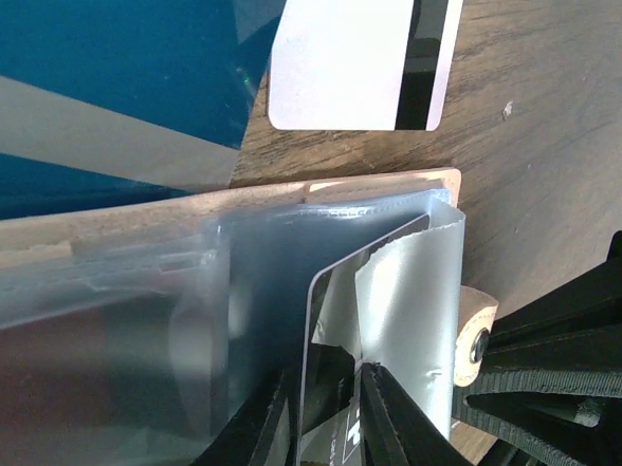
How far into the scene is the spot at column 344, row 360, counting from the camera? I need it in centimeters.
9 cm, roughly.

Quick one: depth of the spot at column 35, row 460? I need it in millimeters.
About 64 mm from the camera.

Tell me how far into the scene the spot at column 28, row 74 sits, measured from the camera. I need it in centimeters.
Roughly 5 cm.

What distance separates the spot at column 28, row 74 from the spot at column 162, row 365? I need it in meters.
The distance is about 0.05 m.

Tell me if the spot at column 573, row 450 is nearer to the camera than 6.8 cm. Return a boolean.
False

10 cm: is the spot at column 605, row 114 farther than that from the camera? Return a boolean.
True

